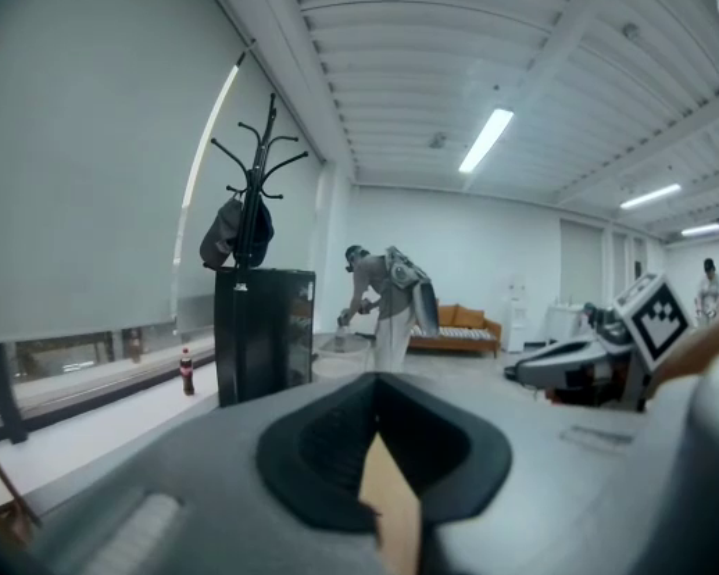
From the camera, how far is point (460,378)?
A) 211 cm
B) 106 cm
A

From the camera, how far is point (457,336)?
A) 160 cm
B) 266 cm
B

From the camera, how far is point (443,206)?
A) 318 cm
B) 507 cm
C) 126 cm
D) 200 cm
A

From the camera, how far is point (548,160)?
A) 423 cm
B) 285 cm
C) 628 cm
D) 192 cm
D

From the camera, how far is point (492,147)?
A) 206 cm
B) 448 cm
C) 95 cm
A

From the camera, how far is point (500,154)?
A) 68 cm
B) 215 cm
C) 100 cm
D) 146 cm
B

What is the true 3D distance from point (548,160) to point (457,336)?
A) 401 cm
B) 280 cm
B

